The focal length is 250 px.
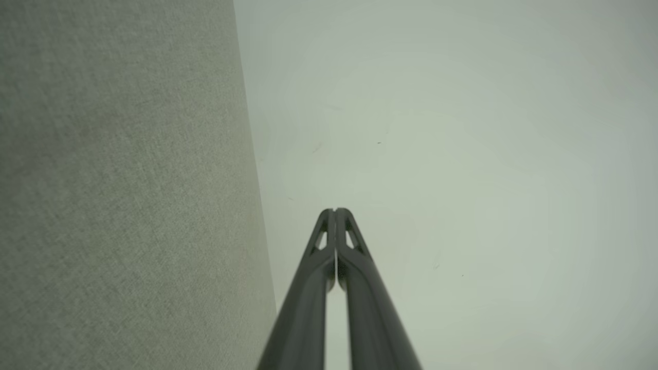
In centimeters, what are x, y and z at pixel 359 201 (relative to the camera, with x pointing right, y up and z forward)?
(9.3, -7.2, 72.6)

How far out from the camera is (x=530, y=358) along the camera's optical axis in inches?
40.70

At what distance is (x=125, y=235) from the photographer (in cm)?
14.1

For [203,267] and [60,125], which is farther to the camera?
[203,267]

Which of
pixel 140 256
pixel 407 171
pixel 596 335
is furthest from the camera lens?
pixel 596 335

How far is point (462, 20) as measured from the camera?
505 mm

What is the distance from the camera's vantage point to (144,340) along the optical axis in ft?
0.499

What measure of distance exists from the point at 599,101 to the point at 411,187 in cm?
48.0

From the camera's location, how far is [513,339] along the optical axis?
981 millimetres

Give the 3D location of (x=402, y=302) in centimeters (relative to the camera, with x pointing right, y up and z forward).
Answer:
(27.7, -46.3, 91.7)

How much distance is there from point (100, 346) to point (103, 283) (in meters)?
0.033

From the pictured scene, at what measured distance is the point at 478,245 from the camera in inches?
30.57

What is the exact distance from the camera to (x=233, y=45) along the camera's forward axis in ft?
1.012

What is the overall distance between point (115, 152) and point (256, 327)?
0.327 meters

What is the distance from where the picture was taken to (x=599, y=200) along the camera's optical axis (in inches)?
26.57

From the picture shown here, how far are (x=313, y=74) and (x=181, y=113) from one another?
0.430 m

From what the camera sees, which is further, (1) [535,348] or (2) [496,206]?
(1) [535,348]

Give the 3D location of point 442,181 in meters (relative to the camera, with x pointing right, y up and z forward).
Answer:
(0.314, -0.013, 0.681)

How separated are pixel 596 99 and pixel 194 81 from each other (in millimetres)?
832

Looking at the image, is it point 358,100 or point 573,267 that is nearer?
point 358,100

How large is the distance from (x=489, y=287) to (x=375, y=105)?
2.493 feet

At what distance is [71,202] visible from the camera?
11.2 cm

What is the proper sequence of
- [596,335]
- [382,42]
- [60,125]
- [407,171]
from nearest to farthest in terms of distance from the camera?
[60,125] < [382,42] < [407,171] < [596,335]
